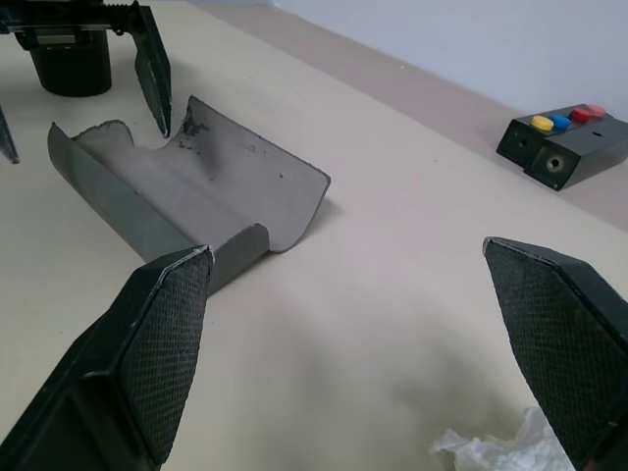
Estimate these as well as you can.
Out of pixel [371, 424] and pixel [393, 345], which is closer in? Should be pixel [371, 424].
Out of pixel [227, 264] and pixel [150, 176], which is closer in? Should be pixel [227, 264].
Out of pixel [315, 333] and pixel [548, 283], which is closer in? Should be pixel [548, 283].
